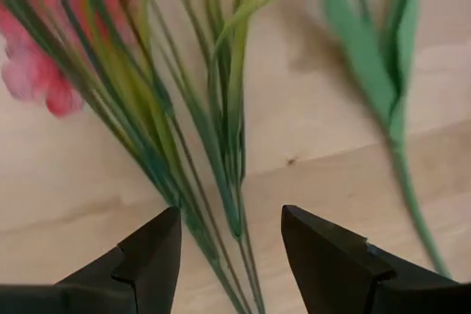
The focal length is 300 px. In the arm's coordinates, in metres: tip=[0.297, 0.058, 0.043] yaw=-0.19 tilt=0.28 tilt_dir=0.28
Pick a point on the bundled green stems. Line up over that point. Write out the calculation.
Bundled green stems: pixel (229, 201)
Going straight down, the gripper lands at: (198, 186)
Gap right in the picture: about 0.017 m
Gap up in the picture: about -0.009 m
Picture right, in the arm's axes = (cos(yaw), sin(yaw)) = (cos(-0.19), sin(-0.19)) = (0.982, -0.189)
Picture up, in the arm's axes = (-sin(yaw), cos(yaw)) = (0.189, 0.982)
Move = gap right * picture right + gap up * picture up = 0.017 * (0.982, -0.189) + (-0.009) * (0.189, 0.982) = (0.015, -0.012) m
New position = tip + move = (0.297, 0.058) + (0.015, -0.012) = (0.312, 0.046) m
Length of the move = sqrt(0.015^2 + (-0.012)^2) = 0.019 m
Lined up before moving (within 0.02 m)? 0.019 < 0.02, so yes
